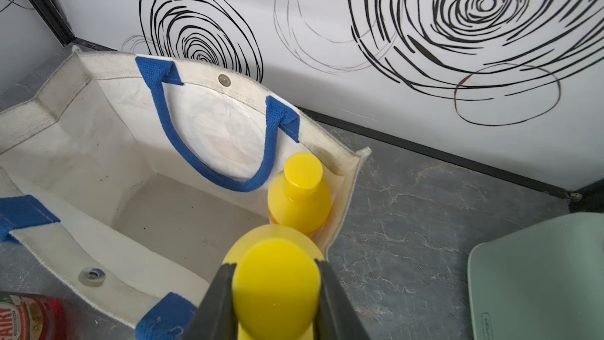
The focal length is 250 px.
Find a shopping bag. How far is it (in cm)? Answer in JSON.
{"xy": [121, 173], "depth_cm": 34.3}
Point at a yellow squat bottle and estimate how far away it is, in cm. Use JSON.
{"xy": [298, 191], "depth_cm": 17.3}
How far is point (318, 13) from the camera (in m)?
0.403
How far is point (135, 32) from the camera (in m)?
0.605
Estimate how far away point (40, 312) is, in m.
0.294
